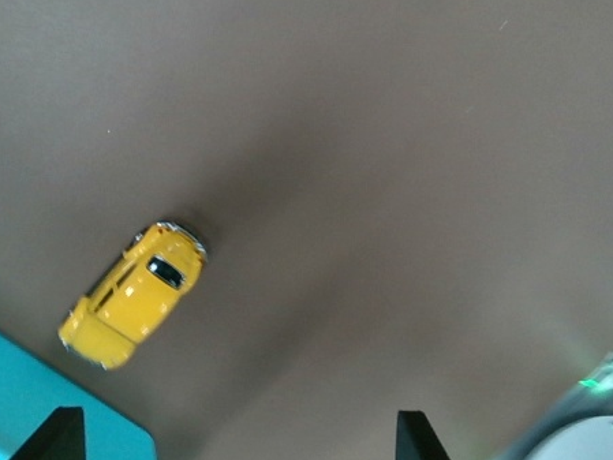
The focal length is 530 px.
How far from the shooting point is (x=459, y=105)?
372mm

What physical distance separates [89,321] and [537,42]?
353 millimetres

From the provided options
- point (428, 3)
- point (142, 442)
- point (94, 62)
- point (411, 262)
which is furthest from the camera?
point (411, 262)

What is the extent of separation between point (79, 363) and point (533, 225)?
1.166ft

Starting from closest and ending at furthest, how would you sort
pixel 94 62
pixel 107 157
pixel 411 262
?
pixel 94 62 < pixel 107 157 < pixel 411 262

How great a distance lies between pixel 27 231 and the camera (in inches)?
12.63

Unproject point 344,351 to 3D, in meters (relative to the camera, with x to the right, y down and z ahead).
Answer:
(0.029, 0.095, 0.418)

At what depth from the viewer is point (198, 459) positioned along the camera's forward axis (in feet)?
1.366

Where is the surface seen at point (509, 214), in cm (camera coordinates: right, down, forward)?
(15.6, -1.2, 41.6)

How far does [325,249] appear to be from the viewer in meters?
0.382

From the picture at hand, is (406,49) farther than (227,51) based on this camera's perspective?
Yes

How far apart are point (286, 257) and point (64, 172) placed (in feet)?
0.513

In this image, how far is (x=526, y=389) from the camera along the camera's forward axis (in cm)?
48.8

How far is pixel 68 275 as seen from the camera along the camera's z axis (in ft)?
1.109

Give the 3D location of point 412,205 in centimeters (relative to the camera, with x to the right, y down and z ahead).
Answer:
(7.7, -1.8, 38.9)

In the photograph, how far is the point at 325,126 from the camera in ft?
1.150

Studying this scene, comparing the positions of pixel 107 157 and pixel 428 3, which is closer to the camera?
pixel 107 157

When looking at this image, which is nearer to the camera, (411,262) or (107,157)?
(107,157)

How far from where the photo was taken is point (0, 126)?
29.5 cm

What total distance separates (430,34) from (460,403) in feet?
1.016

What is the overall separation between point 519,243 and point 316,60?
0.727 ft

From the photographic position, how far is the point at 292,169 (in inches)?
13.97

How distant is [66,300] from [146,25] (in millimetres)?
185
